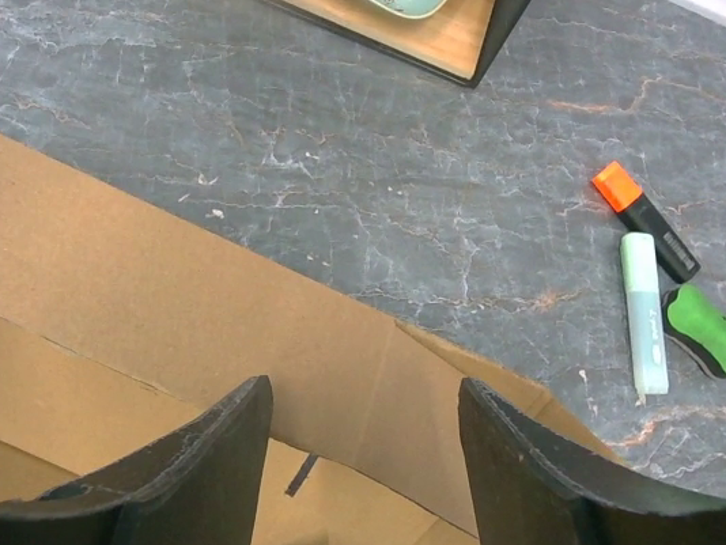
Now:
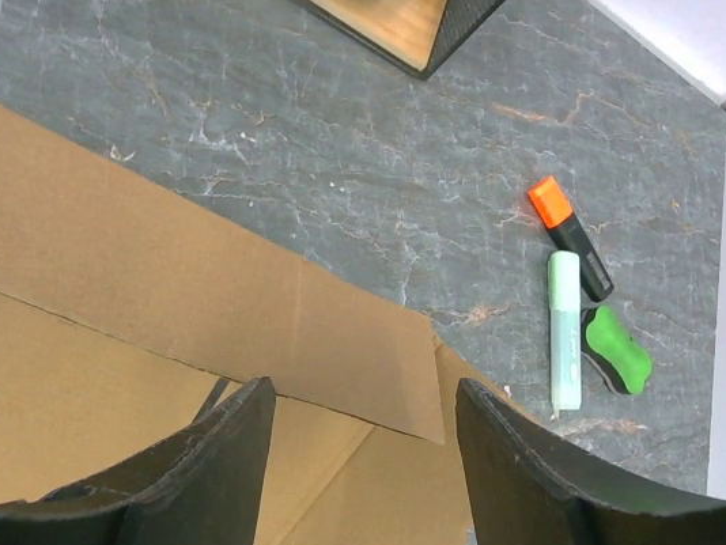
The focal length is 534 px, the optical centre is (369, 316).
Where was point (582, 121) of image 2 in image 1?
[650, 106]
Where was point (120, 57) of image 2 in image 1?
[205, 104]
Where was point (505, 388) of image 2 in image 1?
[579, 372]
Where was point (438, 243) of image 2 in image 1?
[498, 235]
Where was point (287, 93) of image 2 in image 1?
[345, 114]
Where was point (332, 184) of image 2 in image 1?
[390, 188]
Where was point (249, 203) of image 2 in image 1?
[314, 211]
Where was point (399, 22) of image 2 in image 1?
[444, 39]
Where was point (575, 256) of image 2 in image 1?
[649, 236]
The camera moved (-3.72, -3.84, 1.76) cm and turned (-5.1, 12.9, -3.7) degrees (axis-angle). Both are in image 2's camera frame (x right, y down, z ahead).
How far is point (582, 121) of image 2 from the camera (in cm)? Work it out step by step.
Match in image 1: (650, 106)
Lens distortion: small
With the camera's turn undone = (650, 106) rotated by (5.1, -12.9, 3.7) degrees = (531, 85)
Shift in x = 531 - 582 = -51 px
Pixels from centre = 531 - 369 = 162 px
Depth = (focal length × move right - pixels from centre × move ahead) / shift = (534 × (-3.72) - 162 × 1.76) / (-51) = (-1986.48 - 285.12) / (-51) = -2271.6 / (-51) = 44.5 cm
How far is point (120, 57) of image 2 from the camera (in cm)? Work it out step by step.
Match in image 1: (205, 104)
Lens distortion: small
With the camera's turn undone = (205, 104) rotated by (5.1, -12.9, 3.7) degrees = (68, 5)
Shift in x = 68 - 120 = -52 px
Pixels from centre = 68 - 369 = -301 px
Depth = (focal length × move right - pixels from centre × move ahead) / shift = (534 × (-3.72) - (-301) × 1.76) / (-52) = (-1986.48 - (-529.76)) / (-52) = -1456.72 / (-52) = 28.0 cm
